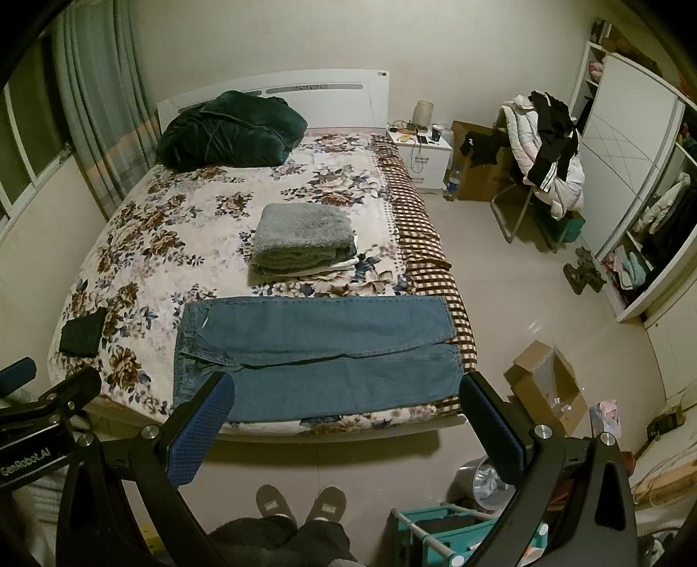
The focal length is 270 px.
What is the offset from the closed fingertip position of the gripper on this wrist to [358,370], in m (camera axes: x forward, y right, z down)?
(0.855, 0.036, 0.213)

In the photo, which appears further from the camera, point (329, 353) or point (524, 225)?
point (524, 225)

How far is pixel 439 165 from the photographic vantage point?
7.799 ft

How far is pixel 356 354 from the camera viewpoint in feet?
3.325

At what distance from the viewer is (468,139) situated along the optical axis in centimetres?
205.0

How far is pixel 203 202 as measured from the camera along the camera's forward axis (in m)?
1.469

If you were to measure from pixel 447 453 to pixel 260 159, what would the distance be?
228.2 cm

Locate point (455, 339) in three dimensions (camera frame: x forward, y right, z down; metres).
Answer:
(1.063, 0.454, 0.147)

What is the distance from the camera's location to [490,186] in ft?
8.083

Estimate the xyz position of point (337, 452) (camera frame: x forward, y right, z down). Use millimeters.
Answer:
(1327, -59, 826)

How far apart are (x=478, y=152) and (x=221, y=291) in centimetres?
251.0

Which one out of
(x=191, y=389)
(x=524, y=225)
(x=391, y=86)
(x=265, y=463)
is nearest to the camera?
(x=191, y=389)

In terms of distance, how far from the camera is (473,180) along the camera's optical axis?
2.413 metres

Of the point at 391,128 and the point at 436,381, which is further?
the point at 391,128

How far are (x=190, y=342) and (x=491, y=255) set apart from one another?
252.7 cm

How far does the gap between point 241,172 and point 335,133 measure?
95.4cm

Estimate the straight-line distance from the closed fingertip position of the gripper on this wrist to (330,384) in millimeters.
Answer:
865

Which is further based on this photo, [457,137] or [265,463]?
[457,137]

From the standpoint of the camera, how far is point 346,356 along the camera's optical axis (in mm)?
1016

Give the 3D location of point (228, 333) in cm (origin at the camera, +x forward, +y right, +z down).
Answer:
(103.0, -49.8, 12.1)

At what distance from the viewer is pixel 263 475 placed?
1.231 meters

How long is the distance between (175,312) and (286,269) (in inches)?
22.88

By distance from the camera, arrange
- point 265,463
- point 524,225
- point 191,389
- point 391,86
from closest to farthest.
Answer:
point 191,389 < point 265,463 < point 391,86 < point 524,225

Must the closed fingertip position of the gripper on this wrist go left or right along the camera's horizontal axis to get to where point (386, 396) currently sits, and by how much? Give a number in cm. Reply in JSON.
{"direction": "right", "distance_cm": 13.9}

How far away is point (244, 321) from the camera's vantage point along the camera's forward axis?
1060 mm

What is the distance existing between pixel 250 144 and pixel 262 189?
1.437ft

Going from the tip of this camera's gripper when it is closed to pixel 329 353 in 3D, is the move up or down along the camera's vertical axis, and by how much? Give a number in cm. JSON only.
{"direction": "down", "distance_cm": 15.1}
